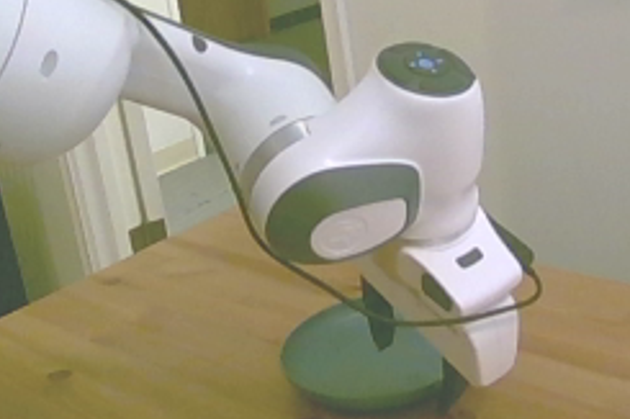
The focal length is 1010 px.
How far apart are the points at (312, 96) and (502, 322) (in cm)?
22.0
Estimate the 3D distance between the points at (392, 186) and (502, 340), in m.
0.172
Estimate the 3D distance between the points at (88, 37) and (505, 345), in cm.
40.3
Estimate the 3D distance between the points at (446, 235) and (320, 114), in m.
0.132
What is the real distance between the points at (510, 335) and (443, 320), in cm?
5.4
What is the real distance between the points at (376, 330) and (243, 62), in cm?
31.4
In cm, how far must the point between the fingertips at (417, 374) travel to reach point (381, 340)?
4.4
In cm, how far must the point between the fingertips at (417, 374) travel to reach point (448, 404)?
5.2
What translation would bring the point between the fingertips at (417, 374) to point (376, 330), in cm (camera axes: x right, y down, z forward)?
-3.7, -3.7, 0.7
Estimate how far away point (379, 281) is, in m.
0.844
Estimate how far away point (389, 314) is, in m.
0.898
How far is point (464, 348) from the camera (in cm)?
76.6
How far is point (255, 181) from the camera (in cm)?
67.2
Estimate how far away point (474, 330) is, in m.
0.734
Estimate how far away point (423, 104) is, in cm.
66.1
